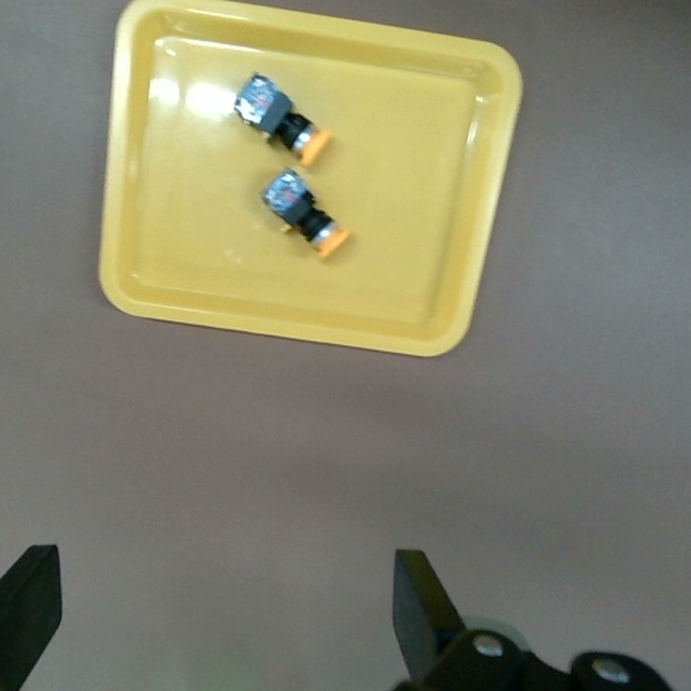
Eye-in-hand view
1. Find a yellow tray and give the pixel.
(294, 327)
